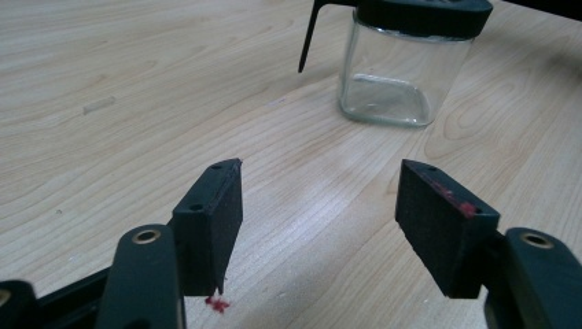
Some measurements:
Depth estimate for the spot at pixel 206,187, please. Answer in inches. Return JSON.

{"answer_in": 3.2}

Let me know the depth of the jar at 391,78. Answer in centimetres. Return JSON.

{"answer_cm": 18.9}

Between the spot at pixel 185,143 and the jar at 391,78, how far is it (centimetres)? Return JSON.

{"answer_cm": 13.7}

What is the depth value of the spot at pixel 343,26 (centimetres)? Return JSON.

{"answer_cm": 34.5}

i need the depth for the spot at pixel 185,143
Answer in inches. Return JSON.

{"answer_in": 7.4}

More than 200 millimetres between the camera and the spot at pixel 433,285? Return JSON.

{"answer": false}

